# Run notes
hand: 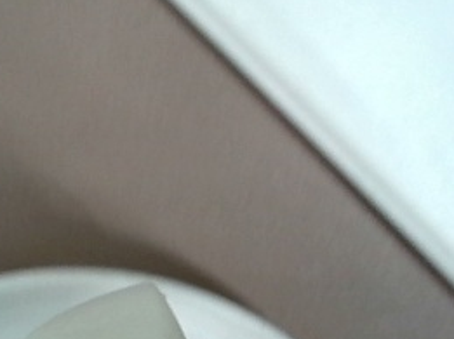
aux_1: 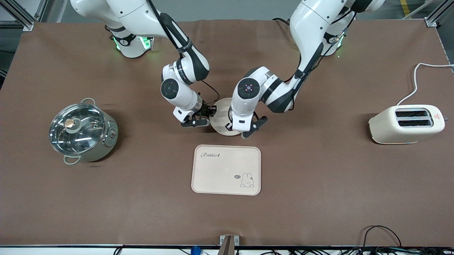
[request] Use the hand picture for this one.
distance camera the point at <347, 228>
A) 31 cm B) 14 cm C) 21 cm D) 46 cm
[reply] C) 21 cm
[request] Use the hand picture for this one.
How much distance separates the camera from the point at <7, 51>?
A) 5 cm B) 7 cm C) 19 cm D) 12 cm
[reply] C) 19 cm
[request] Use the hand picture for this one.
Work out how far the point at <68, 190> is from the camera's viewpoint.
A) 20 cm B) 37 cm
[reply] A) 20 cm
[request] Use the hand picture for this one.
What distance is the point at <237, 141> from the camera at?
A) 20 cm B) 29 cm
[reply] A) 20 cm
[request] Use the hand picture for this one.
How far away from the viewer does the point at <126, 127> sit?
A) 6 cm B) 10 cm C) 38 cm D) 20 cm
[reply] D) 20 cm
